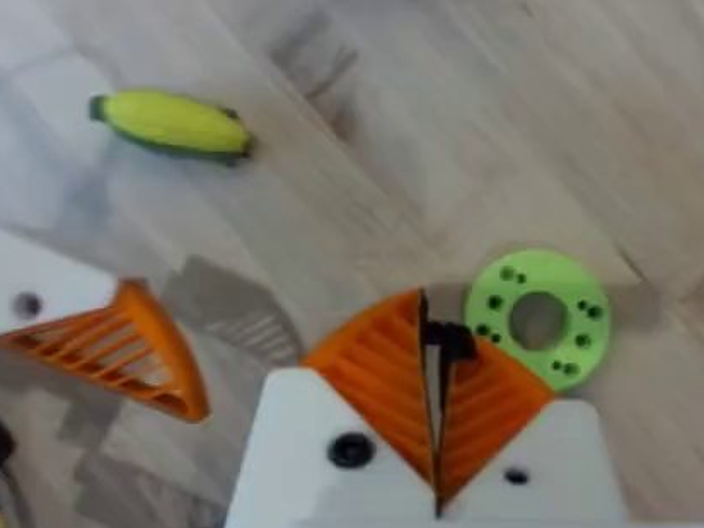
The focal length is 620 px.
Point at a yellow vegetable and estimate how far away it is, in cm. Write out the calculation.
Pixel: (171, 120)
Edges: (89, 107), (253, 140)
Apparent size = √((253 − 89)² + (140 − 107)²) = 167 px
Real size ≈ 9.6 cm
Distance from the camera = focal length × real size ÷ apparent size = 620 × 9.6 ÷ 167 = 35.6 cm
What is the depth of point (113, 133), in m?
0.396
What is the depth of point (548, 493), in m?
0.134
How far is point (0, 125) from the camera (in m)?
0.396
